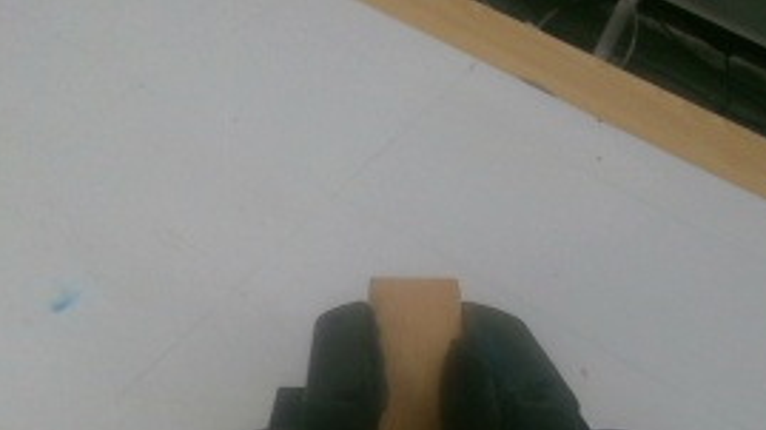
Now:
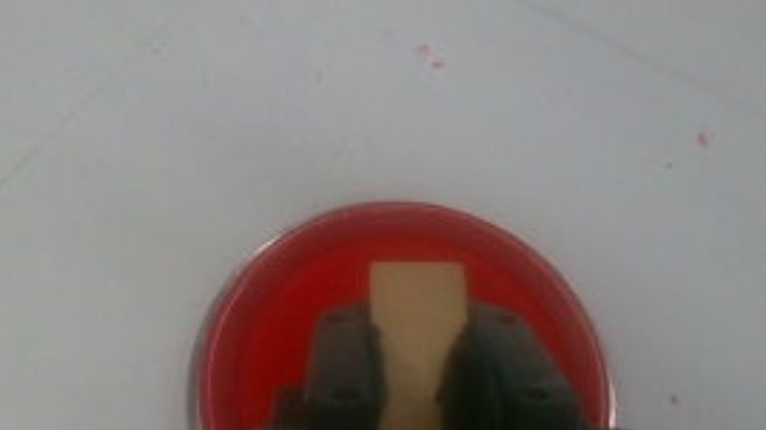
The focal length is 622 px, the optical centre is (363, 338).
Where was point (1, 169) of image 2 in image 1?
[142, 366]
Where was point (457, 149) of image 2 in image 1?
hidden
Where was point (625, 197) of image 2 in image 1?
hidden
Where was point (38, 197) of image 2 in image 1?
[165, 387]
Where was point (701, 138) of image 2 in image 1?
[585, 373]
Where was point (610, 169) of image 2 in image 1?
hidden
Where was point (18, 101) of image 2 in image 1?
[154, 321]
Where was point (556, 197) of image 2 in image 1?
hidden
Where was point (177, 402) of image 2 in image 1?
out of view
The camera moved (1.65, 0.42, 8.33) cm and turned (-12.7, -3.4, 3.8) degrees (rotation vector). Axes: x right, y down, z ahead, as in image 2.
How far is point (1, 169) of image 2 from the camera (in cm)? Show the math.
In image 1: (142, 366)
Lens distortion: small
Corrected for the turn = (142, 366) rotated by (12.7, 3.4, -3.8) degrees = (178, 241)
Parallax in x = 178 - 1 = 177 px
Pixels from centre = 178 - 363 = -185 px
Depth = (focal length · move right - pixels from centre · move ahead) / parallax = (622 · 1.65 - (-185) · 8.33) / 177 = (1026.3 - (-1541.05)) / 177 = 2567.35 / 177 = 14.5 cm
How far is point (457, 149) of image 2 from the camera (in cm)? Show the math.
In image 1: hidden, so can't triangulate
Estimated depth ≈ 15.2 cm
